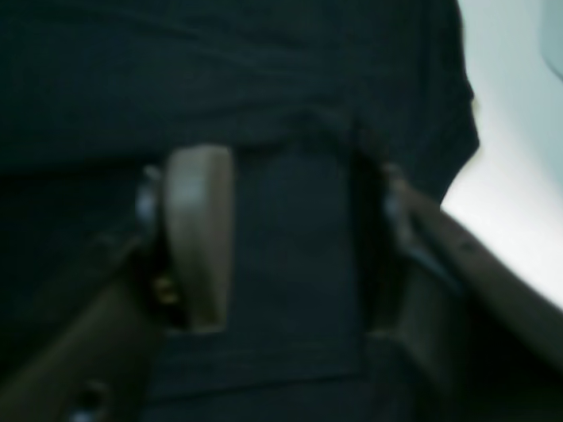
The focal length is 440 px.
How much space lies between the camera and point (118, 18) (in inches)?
8.76

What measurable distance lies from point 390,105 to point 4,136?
19.4 centimetres

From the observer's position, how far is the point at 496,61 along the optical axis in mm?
253

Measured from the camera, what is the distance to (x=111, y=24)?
22.1cm

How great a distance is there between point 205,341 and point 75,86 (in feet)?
0.455

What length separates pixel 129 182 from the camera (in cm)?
21.1

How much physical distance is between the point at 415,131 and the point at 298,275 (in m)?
0.102

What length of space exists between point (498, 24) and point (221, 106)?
0.569 feet

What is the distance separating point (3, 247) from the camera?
0.652 feet

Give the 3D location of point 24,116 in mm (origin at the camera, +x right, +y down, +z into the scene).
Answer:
(-122, -45, 208)

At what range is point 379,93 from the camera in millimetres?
238

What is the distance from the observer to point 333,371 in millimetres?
213

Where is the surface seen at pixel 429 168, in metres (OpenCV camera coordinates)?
(0.081, -0.023, 0.236)

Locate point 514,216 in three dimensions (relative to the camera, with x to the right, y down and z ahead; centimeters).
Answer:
(13.0, 0.3, 24.0)

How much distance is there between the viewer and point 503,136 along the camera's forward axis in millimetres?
247

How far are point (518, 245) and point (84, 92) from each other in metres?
0.242

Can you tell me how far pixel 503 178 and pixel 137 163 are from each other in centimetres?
19.7

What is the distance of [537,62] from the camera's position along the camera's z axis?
25.8 cm
